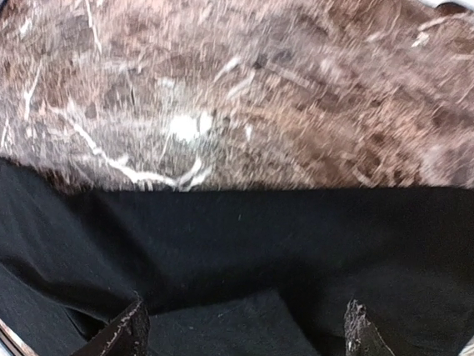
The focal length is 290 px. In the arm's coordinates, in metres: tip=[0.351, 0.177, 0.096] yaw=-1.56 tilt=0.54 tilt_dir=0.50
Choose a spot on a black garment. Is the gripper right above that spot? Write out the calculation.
Black garment: at (246, 278)
Going straight down, the gripper lands at: (281, 261)
Error right in the picture ≈ -0.021 m
Error up in the picture ≈ -0.013 m
Picture right, in the arm's axes = (cos(yaw), sin(yaw)) = (cos(-1.56), sin(-1.56)) = (0.011, -1.000)
Picture up, in the arm's axes = (-sin(yaw), cos(yaw)) = (1.000, 0.011)
Move = error right × picture right + error up × picture up = -0.021 × (0.011, -1.000) + (-0.013) × (1.000, 0.011) = (-0.013, 0.021) m
Target = tip + move = (0.351, 0.177) + (-0.013, 0.021) = (0.338, 0.198) m
Distance to move = √((-0.013)² + 0.021²) = 0.025 m
Lined up (within 0.02 m)? 0.025 ≥ 0.02, so no
